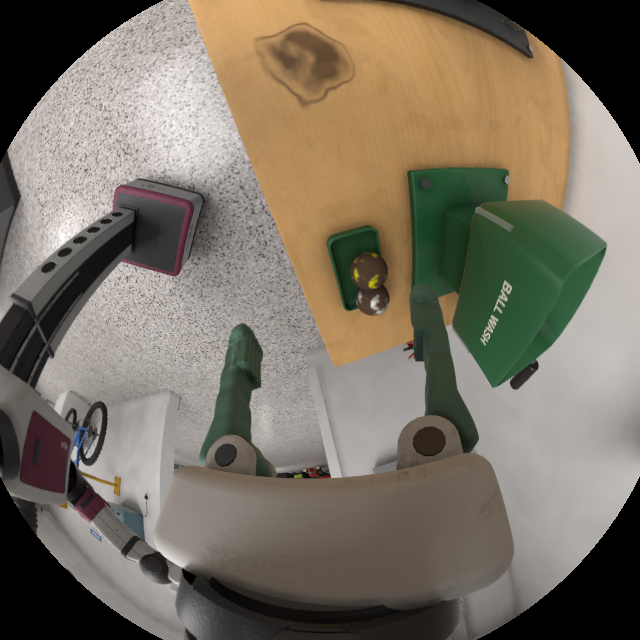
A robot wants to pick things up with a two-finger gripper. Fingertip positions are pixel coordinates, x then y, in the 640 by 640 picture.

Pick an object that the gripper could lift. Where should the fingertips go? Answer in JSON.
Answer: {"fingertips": [[341, 279], [385, 248]]}

